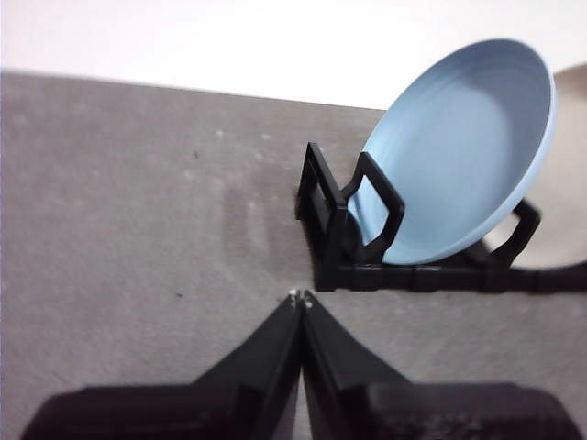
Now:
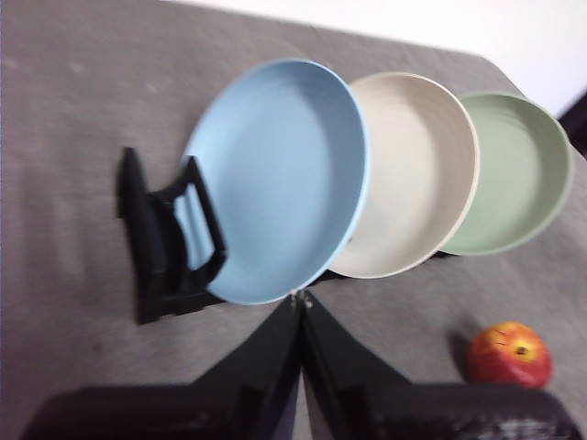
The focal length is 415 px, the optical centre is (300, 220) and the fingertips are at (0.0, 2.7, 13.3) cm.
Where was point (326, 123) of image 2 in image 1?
[503, 97]
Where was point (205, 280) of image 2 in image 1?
[382, 248]
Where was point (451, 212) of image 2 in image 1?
out of view
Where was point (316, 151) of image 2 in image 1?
[494, 125]
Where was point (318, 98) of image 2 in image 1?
[495, 76]
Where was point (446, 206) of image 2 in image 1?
out of view
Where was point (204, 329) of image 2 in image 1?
[381, 307]
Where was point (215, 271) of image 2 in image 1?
[392, 234]
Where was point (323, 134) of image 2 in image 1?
[500, 108]
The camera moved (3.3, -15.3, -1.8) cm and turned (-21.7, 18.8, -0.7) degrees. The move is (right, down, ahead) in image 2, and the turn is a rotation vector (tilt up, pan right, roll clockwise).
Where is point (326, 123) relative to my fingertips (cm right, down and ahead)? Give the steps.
In image 1: (503, 97)
Lens distortion: small
Corrected for the turn = (503, 97) rotated by (21.7, -18.8, 0.7) degrees = (377, -78)
Shift in y = -78 - 123 = -201 px
Pixels from centre = -78 - 220 = -298 px
Depth = (focal length * move down - pixels from centre * move ahead) / shift = (415 * (-15.3) - (-298) * (-1.8)) / (-201) = (-6349.5 - 536.4) / (-201) = -6885.9 / (-201) = 34.3 cm
Right of the camera = (x - centre x) * depth / focal length = (326 - 300) * 34.3 / 415 = 2.1 cm
Down from the camera = (y - centre y) * depth / focal length = (123 - 220) * 34.3 / 415 = -8.0 cm
From the fingertips = (right, down, depth) - fingertips = (2.1, -8.0, 34.3) - (0.0, 2.7, 13.3) = (2.1, -10.7, 21.0) cm
Between the fingers? no
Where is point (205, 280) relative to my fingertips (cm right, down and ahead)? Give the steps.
In image 1: (382, 248)
Lens distortion: small
Corrected for the turn = (382, 248) rotated by (21.7, -18.8, 0.7) degrees = (244, 86)
Shift in y = 86 - 280 = -194 px
Pixels from centre = 86 - 220 = -134 px
Depth = (focal length * move down - pixels from centre * move ahead) / shift = (415 * (-15.3) - (-134) * (-1.8)) / (-194) = (-6349.5 - 241.2) / (-194) = -6590.7 / (-194) = 34.0 cm
Right of the camera = (x - centre x) * depth / focal length = (205 - 300) * 34.0 / 415 = -7.8 cm
Down from the camera = (y - centre y) * depth / focal length = (280 - 220) * 34.0 / 415 = 4.9 cm
From the fingertips = (right, down, depth) - fingertips = (-7.8, 4.9, 34.0) - (0.0, 2.7, 13.3) = (-7.8, 2.2, 20.7) cm
Between the fingers? no
